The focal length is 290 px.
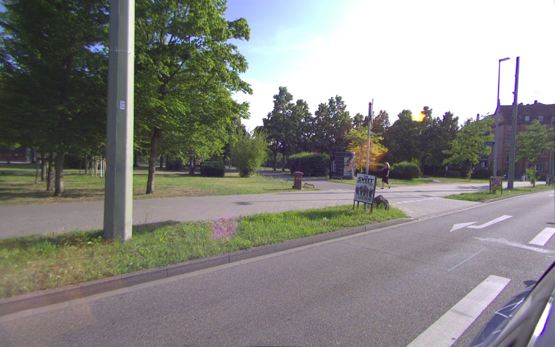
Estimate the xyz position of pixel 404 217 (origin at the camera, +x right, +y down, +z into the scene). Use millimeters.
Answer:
(3909, 1349, 8572)

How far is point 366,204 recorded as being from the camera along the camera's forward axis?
10.3 meters

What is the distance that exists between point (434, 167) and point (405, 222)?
67.3 meters

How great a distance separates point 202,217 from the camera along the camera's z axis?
23.2 ft

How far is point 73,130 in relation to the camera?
905 centimetres

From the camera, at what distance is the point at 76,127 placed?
9.14 m

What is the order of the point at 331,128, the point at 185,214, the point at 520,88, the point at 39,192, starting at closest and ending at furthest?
the point at 185,214
the point at 39,192
the point at 520,88
the point at 331,128

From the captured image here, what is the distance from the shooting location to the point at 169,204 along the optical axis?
861 centimetres

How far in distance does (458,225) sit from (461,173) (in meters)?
52.3

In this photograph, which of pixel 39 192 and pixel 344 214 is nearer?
pixel 344 214

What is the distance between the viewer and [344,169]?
27278 mm

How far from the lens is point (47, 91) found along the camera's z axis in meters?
8.41

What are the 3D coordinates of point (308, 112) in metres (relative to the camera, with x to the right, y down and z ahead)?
(6.69, -10.58, 55.06)

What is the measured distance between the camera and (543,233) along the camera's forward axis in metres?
7.05

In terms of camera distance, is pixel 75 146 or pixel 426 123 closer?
pixel 75 146

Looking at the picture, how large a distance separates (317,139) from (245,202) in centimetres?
4059

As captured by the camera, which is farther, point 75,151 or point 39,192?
point 39,192

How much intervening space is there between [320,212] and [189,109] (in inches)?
289

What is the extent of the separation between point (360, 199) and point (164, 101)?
23.8 feet

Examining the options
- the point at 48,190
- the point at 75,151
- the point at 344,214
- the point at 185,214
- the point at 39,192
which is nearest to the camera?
the point at 185,214

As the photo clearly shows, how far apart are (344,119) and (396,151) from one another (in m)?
12.1

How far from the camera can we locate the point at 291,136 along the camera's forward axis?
147 feet

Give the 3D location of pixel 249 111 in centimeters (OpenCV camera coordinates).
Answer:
(-119, -275, 1393)
